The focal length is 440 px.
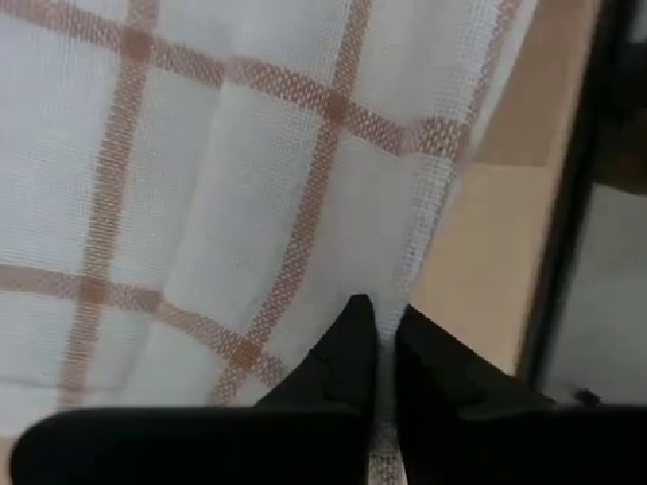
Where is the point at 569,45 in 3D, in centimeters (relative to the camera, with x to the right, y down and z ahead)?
(8.7, -7.0, 15.1)

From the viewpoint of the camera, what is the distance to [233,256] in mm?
126

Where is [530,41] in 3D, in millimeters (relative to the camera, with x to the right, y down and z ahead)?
(71, -69, 146)

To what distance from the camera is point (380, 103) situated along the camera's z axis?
0.364ft

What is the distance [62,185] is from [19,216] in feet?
0.04

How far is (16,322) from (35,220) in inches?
1.19

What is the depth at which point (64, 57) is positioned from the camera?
0.11 metres

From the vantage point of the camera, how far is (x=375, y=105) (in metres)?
0.11

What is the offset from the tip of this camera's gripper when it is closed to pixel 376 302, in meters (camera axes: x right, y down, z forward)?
(-0.002, -0.007, -0.011)

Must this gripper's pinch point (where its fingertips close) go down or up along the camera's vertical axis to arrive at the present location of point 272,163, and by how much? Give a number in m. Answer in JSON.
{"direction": "up", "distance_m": 0.042}

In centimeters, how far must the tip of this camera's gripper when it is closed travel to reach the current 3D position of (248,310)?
4.1

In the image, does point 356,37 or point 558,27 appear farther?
point 558,27

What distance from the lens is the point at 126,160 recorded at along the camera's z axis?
11.9 centimetres

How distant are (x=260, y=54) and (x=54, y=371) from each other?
0.11 m

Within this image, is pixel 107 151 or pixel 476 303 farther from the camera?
pixel 476 303

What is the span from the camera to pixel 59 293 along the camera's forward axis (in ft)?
0.41

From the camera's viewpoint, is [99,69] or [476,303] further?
[476,303]

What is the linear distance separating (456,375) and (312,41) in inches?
3.56

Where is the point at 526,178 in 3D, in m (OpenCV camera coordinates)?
(0.077, -0.024, 0.163)

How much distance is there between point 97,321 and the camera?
12.8 centimetres

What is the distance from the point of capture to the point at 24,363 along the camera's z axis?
12.6 cm

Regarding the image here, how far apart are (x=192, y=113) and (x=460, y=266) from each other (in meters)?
0.11

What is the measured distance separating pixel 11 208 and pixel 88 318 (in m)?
0.04

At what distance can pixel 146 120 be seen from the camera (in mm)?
118

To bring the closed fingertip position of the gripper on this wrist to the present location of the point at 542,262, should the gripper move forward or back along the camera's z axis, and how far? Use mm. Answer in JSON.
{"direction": "forward", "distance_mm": 68}
